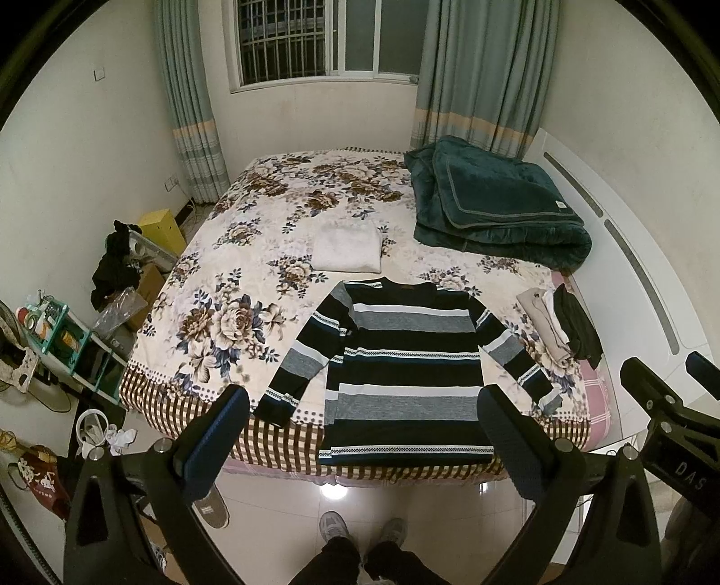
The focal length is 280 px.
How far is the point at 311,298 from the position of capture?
871mm

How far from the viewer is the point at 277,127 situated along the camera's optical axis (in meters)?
1.57

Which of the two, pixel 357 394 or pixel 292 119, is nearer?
pixel 357 394

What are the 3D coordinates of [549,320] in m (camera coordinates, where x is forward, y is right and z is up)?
(0.824, 0.673, -0.047)

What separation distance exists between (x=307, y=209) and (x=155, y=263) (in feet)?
3.53

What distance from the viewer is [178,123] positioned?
52.48 inches

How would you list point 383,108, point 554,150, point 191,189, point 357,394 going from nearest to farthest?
point 357,394
point 554,150
point 383,108
point 191,189

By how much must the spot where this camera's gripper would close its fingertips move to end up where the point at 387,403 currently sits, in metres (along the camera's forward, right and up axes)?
(0.545, 0.064, -0.213)

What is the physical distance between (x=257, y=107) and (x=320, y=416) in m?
1.94

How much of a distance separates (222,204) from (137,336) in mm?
802

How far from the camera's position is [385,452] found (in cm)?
60.8

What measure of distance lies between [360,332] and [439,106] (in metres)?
1.49

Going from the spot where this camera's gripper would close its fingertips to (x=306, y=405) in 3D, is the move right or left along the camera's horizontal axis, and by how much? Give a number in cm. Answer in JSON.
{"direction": "left", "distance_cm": 14.4}

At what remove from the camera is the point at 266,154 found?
5.672 ft

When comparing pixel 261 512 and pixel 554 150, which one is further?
pixel 554 150

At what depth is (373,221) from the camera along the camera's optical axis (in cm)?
111.9

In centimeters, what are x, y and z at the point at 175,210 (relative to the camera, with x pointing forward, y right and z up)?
(177.3, -153.4, 79.2)

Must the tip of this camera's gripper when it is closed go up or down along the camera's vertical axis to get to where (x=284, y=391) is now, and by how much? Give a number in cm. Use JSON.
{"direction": "down", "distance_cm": 18.7}

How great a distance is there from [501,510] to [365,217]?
1430 millimetres

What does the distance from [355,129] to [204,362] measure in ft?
5.46

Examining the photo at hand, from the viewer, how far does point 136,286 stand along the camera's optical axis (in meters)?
1.18

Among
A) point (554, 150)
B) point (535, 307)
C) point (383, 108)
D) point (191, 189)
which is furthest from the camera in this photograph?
point (191, 189)

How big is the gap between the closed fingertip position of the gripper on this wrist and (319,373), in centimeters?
61.8

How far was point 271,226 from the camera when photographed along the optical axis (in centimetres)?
109.3

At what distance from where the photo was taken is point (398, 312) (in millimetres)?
850

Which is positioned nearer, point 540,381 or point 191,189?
point 540,381

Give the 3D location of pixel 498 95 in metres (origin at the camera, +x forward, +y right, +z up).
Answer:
(1.150, 0.836, 1.298)
